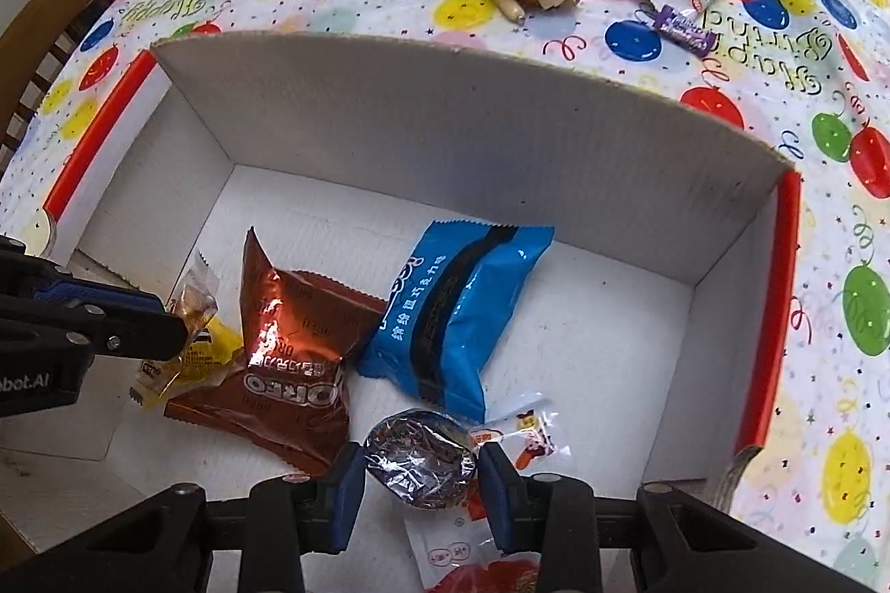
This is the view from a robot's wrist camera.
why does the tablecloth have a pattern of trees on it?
it doesn't have trees on it, it's printed with colourful balloons.

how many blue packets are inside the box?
there's one blue packet in the box.

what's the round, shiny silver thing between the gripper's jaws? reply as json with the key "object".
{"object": "foil-wrapped item"}

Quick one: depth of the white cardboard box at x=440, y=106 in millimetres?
~183 mm

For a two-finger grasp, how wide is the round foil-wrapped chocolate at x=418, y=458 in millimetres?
~31 mm

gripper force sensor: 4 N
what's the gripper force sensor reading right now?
the gripper force sensor reads 4 N.

